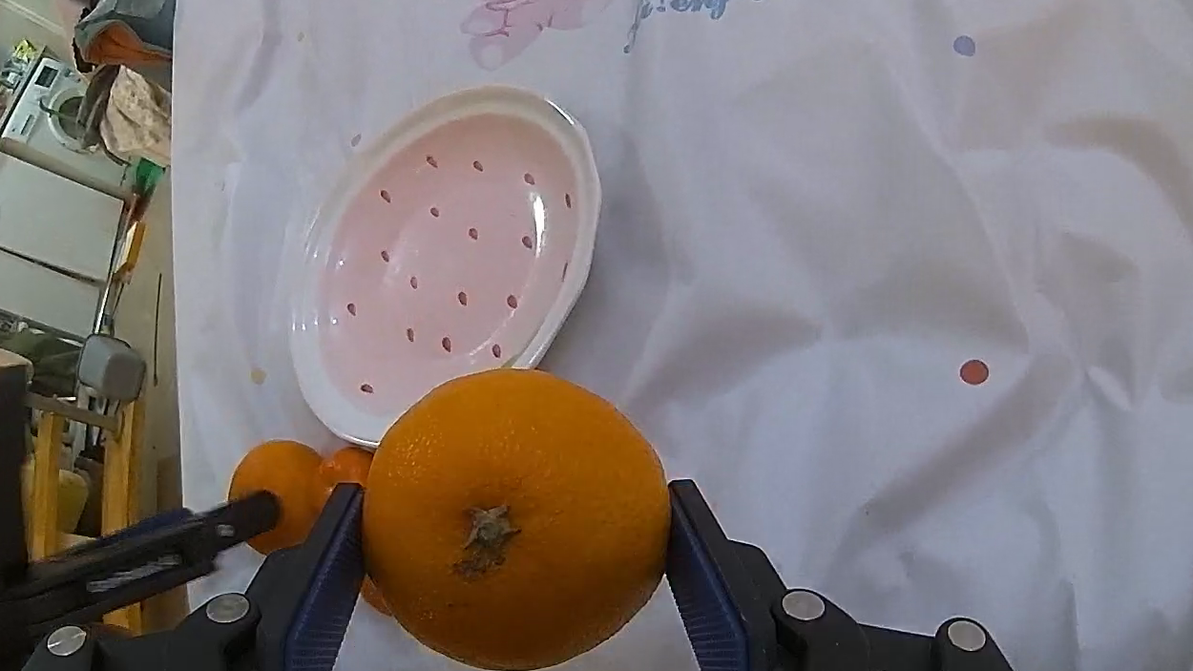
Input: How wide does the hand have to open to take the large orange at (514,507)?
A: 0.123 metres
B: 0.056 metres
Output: B: 0.056 metres
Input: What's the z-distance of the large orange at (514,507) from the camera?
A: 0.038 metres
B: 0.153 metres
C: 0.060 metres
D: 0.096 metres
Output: D: 0.096 metres
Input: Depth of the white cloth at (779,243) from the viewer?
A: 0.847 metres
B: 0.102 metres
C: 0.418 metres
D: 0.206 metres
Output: D: 0.206 metres
